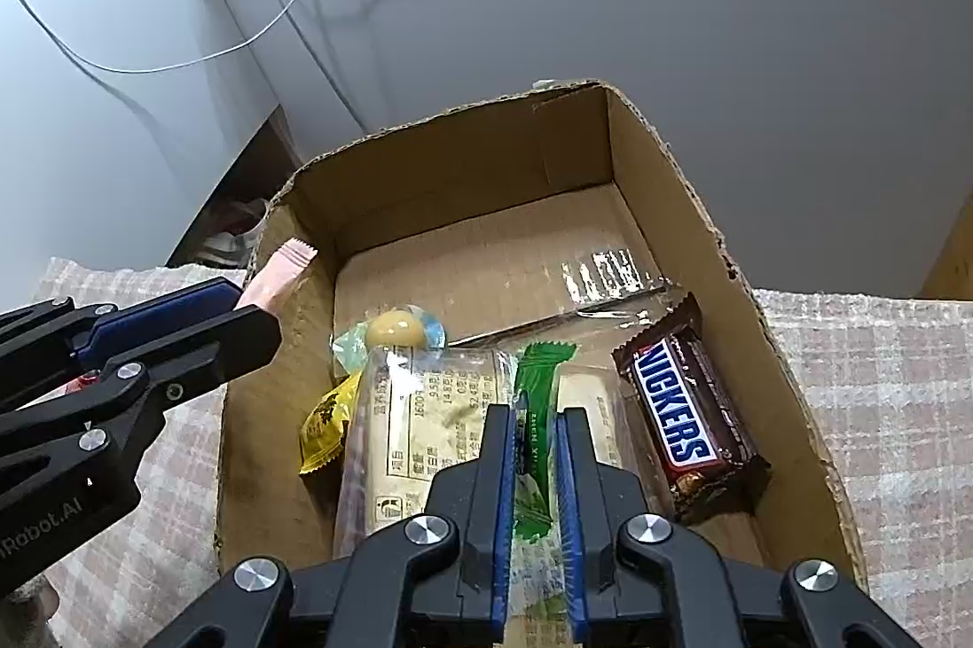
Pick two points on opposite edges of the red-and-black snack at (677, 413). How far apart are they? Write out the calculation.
True size ≈ 2.8 cm
Opposite edges: (648, 427), (726, 393)
Size in the image = √((726 - 648)² + (427 - 393)²) = 85 px
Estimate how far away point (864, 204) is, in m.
0.606
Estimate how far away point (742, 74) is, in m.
0.519
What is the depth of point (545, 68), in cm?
57.5
